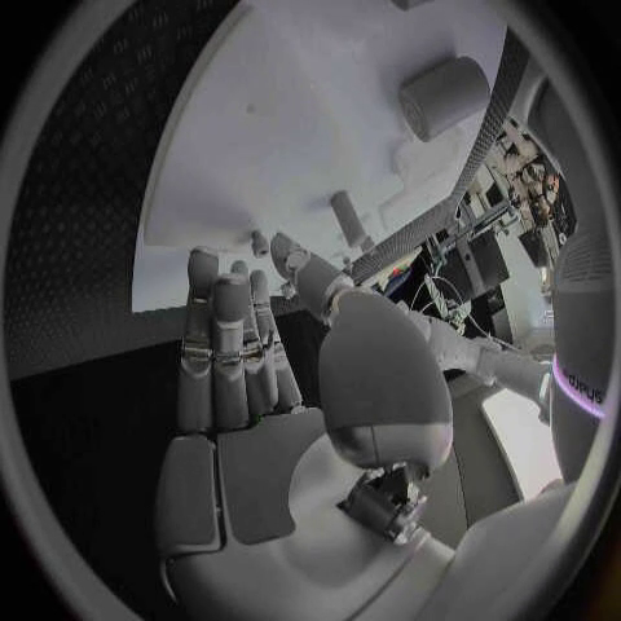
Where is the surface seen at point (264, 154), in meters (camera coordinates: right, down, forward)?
(-0.022, -0.065, 0.076)

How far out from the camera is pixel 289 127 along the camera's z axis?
0.068 metres

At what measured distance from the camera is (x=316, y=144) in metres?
0.084

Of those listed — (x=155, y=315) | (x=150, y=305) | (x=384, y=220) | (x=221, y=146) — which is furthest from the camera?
(x=384, y=220)

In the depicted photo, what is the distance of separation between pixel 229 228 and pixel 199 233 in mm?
21

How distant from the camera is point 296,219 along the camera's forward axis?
141mm

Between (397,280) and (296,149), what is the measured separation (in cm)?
175.9

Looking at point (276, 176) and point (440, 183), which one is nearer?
point (276, 176)

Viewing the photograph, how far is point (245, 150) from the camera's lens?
6.8cm

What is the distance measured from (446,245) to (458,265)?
16.4cm

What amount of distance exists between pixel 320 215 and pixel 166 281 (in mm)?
152

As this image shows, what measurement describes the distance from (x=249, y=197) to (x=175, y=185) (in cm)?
4.5

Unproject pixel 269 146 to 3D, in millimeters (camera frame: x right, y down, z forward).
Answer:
(-19, -67, 73)

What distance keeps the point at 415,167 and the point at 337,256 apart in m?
0.173

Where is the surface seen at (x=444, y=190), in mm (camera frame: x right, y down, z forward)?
(257, -176, 231)

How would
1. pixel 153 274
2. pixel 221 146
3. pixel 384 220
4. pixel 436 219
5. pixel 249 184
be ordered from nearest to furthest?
pixel 221 146, pixel 249 184, pixel 153 274, pixel 384 220, pixel 436 219

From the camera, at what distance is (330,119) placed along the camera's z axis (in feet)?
0.240

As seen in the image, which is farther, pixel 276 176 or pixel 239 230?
pixel 239 230

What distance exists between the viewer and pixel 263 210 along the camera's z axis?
112 millimetres

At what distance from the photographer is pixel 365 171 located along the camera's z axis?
130mm

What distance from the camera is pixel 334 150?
94mm

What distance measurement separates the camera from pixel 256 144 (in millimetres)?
68

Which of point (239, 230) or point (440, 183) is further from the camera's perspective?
point (440, 183)
